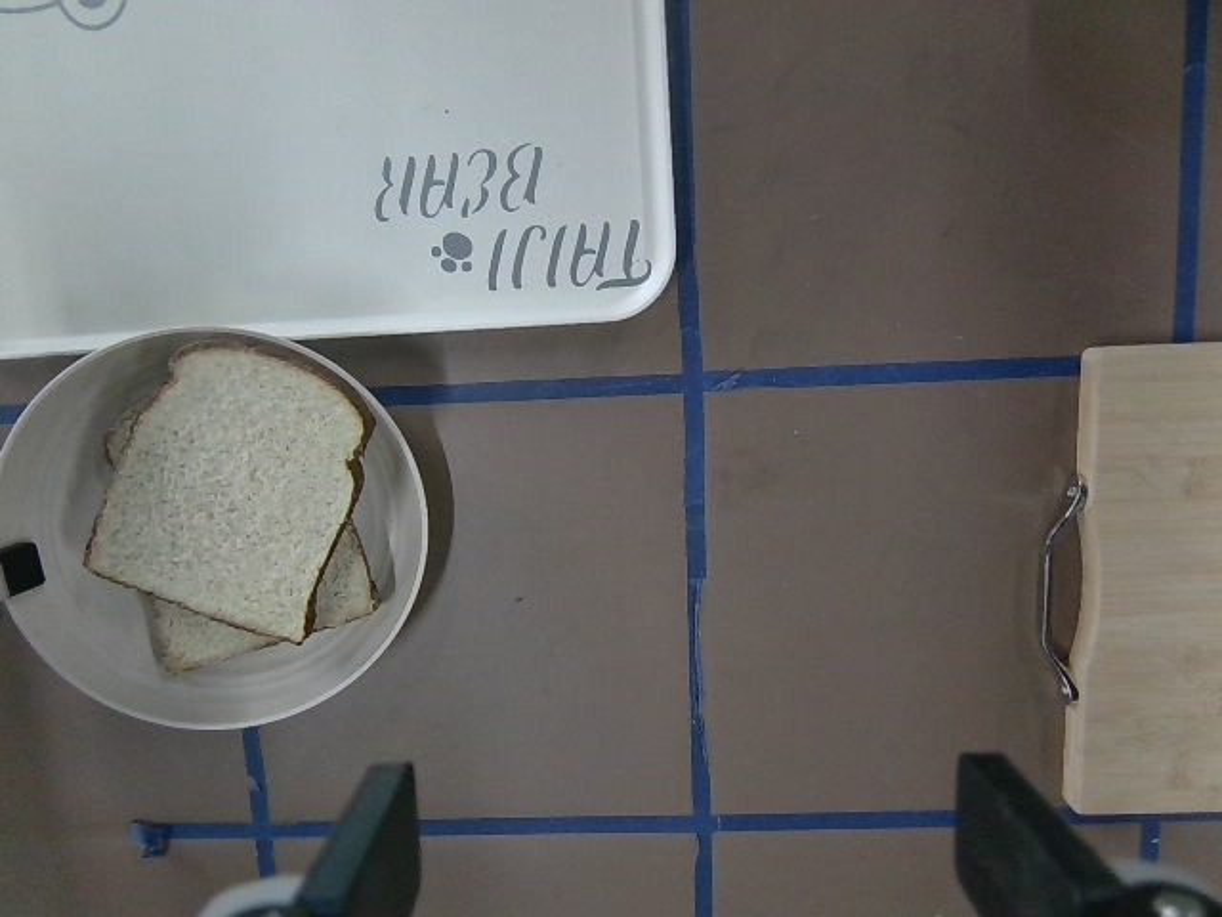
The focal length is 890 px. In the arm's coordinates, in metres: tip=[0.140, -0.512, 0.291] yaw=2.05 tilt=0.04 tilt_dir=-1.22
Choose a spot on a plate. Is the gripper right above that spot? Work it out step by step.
Plate: at (86, 625)
Where the gripper would land: (665, 517)
Offset right in the picture ≈ -0.295 m
Offset up in the picture ≈ -0.046 m
Picture right, in the arm's axes = (cos(yaw), sin(yaw)) = (cos(2.05), sin(2.05)) = (-0.461, 0.887)
Picture up, in the arm's axes = (-sin(yaw), cos(yaw)) = (-0.887, -0.461)
Move = offset right × picture right + offset up × picture up = -0.295 × (-0.461, 0.887) + (-0.046) × (-0.887, -0.461) = (0.177, -0.240) m
Goal = tip + move = (0.140, -0.512) + (0.177, -0.240) = (0.317, -0.752) m
Distance to move = √(0.177² + (-0.240)²) = 0.298 m
Lined up (within 0.02 m)? 0.298 ≥ 0.02, so no
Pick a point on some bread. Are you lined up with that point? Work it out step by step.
Bread: at (235, 486)
Where the gripper would land: (665, 517)
Offset right in the picture ≈ -0.203 m
Offset up in the picture ≈ 0.026 m
Picture right, in the arm's axes = (cos(yaw), sin(yaw)) = (cos(2.05), sin(2.05)) = (-0.461, 0.887)
Picture up, in the arm's axes = (-sin(yaw), cos(yaw)) = (-0.887, -0.461)
Move = offset right × picture right + offset up × picture up = -0.203 × (-0.461, 0.887) + 0.026 × (-0.887, -0.461) = (0.071, -0.192) m
Goal = tip + move = (0.140, -0.512) + (0.071, -0.192) = (0.211, -0.704) m
Distance to move = √(0.071² + (-0.192)²) = 0.205 m
Lined up (within 0.02 m)? 0.205 ≥ 0.02, so no
